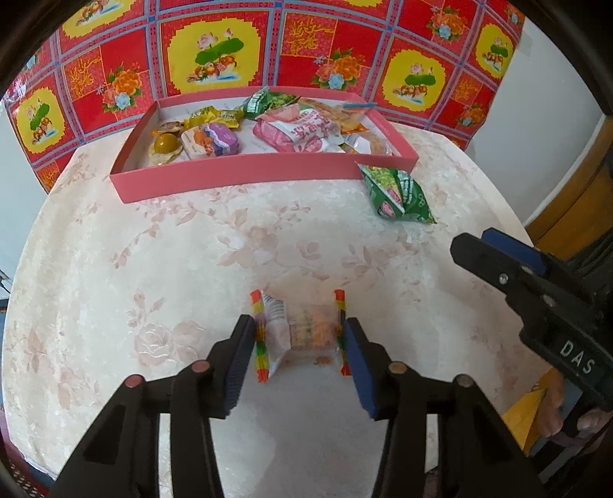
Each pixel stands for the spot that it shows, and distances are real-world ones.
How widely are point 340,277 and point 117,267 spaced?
15.5 centimetres

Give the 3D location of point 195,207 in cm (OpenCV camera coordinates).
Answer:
(-7.8, -4.1, 16.4)

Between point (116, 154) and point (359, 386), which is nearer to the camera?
point (359, 386)

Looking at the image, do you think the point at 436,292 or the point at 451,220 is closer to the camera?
the point at 436,292

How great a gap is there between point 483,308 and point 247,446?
7.97 inches

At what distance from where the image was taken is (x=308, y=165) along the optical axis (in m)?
0.177

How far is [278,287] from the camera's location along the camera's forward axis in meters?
0.141

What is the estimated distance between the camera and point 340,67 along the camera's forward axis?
0.232 m

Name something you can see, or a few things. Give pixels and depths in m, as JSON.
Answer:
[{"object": "pink tray", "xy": [245, 174], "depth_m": 0.173}, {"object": "green snack bag", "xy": [399, 192], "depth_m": 0.160}, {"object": "pale floral tablecloth", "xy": [172, 249], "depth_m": 0.144}]

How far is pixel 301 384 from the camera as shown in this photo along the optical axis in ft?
0.370

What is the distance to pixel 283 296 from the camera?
138mm

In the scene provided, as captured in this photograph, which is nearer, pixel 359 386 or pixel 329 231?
pixel 359 386

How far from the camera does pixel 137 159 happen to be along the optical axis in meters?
0.180

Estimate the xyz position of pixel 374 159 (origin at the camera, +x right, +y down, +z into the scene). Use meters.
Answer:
(0.068, -0.088, 0.182)

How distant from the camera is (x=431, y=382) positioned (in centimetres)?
6.6

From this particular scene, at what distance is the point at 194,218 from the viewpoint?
0.159m

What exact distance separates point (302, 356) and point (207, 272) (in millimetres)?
76

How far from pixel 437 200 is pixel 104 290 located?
0.308 meters
